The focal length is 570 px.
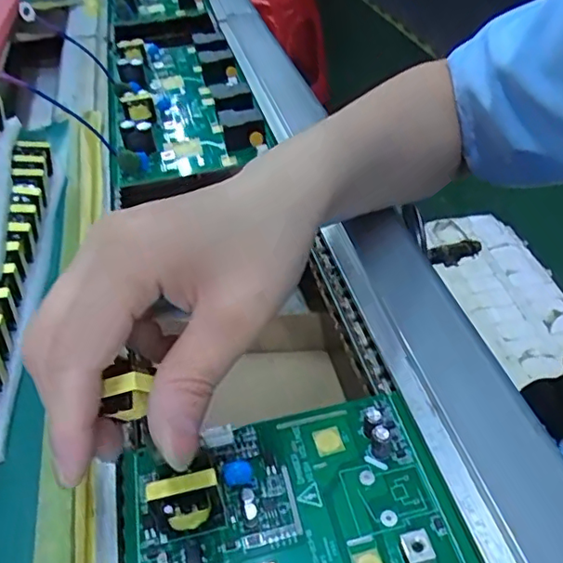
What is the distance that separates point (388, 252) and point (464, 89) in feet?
0.346

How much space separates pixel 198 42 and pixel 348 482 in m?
0.475

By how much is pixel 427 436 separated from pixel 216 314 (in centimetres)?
10.8

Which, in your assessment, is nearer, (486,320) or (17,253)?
(17,253)

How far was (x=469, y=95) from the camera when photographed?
32.7 cm

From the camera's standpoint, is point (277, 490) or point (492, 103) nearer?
point (277, 490)

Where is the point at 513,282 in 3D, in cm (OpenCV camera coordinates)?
(40.3, 0.2, 98.6)

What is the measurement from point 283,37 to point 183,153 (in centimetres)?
161.9

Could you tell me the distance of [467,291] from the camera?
3.181 ft

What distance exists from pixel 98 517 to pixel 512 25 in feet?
1.026

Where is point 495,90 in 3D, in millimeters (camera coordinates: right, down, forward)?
(114, -102, 302)

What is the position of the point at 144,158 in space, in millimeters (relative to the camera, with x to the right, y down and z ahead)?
(-100, -90, 415)

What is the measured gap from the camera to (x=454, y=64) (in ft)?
1.131

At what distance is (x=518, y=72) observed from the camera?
0.288 meters

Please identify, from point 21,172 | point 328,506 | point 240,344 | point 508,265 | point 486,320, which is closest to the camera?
point 240,344

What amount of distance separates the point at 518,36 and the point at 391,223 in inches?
4.59

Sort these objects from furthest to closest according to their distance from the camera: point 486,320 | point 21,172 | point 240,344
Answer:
1. point 486,320
2. point 21,172
3. point 240,344

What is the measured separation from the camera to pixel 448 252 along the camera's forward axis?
49.6cm

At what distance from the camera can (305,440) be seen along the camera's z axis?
241 mm

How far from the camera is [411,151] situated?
0.315 meters

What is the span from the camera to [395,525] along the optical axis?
0.698ft

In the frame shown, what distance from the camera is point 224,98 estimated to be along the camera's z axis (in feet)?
1.500

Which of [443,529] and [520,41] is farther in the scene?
[520,41]
